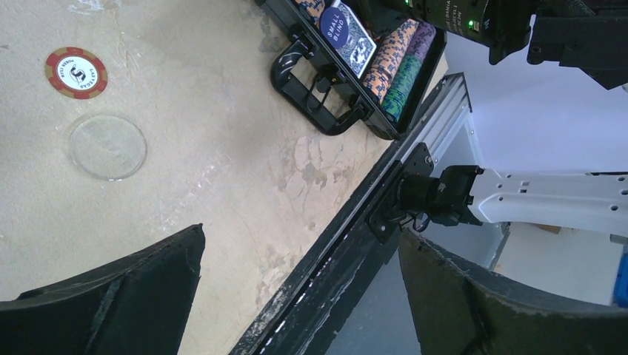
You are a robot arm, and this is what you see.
**Question:** Right or left: which way to slide the gripper toward the poker chip at (75,68)?
**Answer:** Left for the poker chip at (75,68).

**Question:** how far forward must the claw go to be level with the poker chip at (75,68)
**Answer:** That'd be 6.1 inches.

